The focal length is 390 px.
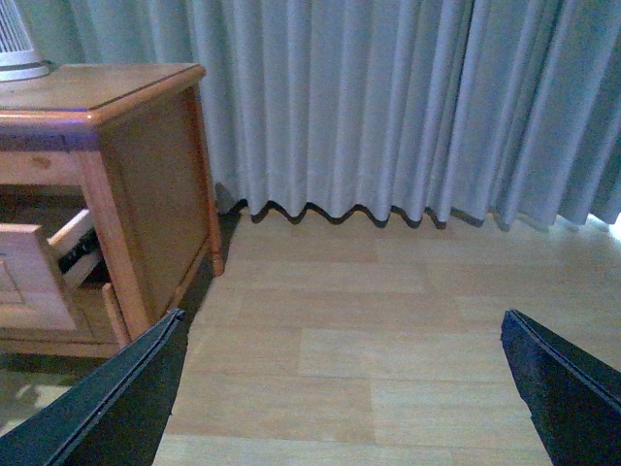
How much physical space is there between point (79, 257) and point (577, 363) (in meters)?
0.593

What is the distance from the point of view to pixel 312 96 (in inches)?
40.23

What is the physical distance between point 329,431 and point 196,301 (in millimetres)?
446

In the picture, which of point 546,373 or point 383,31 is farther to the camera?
point 383,31

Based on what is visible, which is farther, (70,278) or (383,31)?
(383,31)

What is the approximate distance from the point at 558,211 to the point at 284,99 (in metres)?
0.883

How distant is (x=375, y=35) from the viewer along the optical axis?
3.073ft

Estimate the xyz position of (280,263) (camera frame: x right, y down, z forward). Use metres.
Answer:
(-0.082, 0.071, 1.055)

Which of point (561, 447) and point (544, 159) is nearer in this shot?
point (561, 447)

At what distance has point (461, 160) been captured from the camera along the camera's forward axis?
3.603 ft

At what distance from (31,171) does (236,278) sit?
570 mm

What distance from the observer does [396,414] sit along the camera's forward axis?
2.174 feet

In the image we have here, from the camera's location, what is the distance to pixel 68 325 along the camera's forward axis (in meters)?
0.514

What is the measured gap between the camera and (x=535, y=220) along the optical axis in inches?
47.88

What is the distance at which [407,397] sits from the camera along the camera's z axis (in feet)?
2.267

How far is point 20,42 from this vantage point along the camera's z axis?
24.68 inches

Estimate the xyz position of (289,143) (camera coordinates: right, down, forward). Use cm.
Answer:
(-5.9, -26.2, 107.3)

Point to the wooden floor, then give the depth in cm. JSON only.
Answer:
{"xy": [388, 340], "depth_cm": 81.3}
